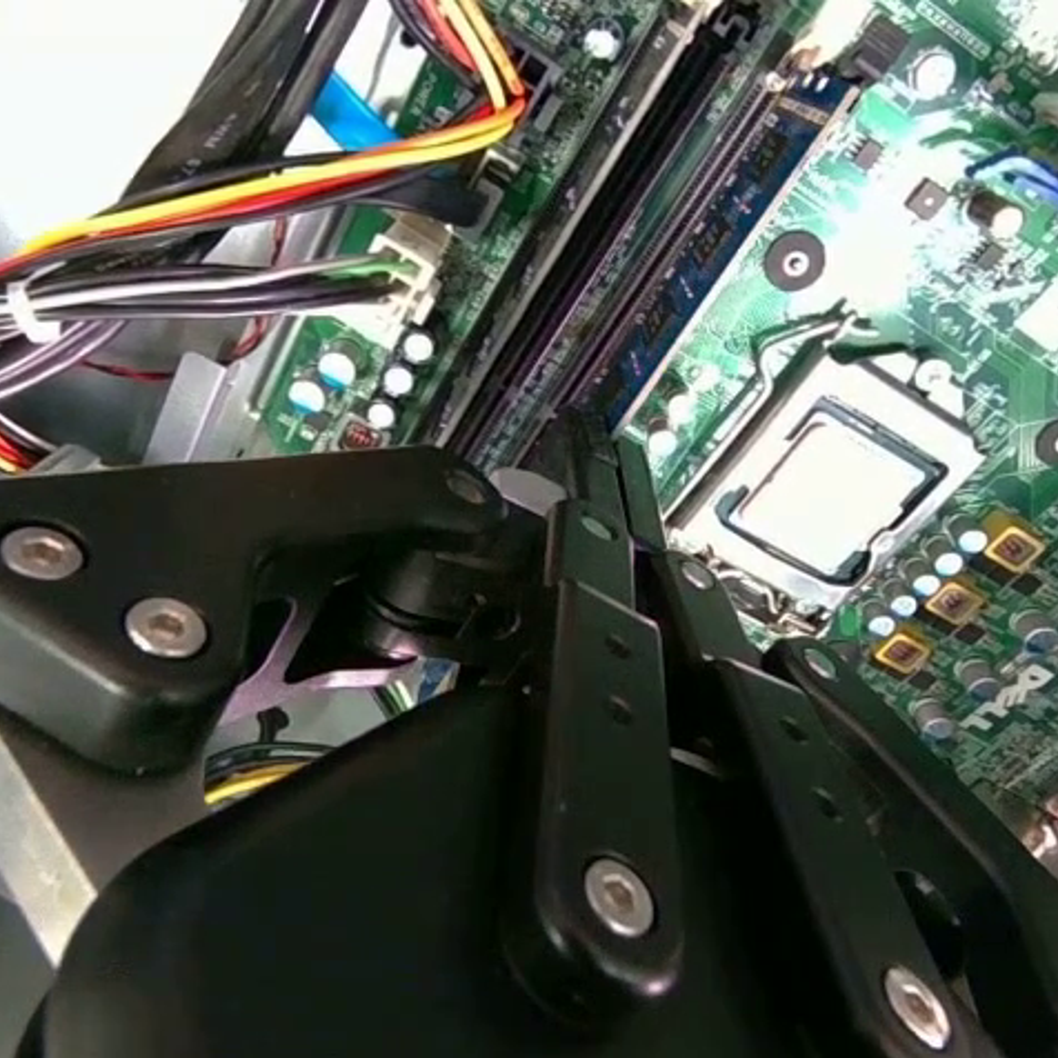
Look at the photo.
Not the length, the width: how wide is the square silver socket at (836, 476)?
About 58mm
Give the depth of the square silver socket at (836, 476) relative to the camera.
About 195mm
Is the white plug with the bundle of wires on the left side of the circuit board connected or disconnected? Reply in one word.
Connected
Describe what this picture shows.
A black robotic gripper reaches over a green computer motherboard, near its memory slots and a silver processor socket, with bundles of coloured cables at the upper left.
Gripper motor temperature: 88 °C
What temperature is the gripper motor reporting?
The gripper motor is reporting 88 °C.
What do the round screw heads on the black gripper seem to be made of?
They seem to be made of silver-coloured metal.
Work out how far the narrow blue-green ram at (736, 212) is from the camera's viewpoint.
About 169mm
